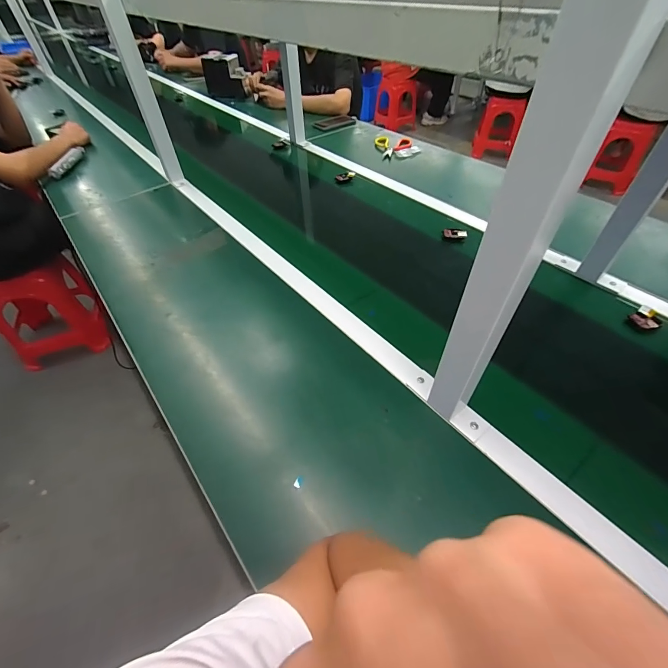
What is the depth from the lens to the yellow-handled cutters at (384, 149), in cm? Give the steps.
Edges: (379, 136), (388, 159)
Physical size across the view: about 8.4 cm
Size in pixels = sqrt((388 - 379)^2 + (159 - 136)^2) = 25 px
Focal length: about 340 px
Depth = focal length * physical size / size in pixels = 340 * 8.4 / 25 = 114.2 cm
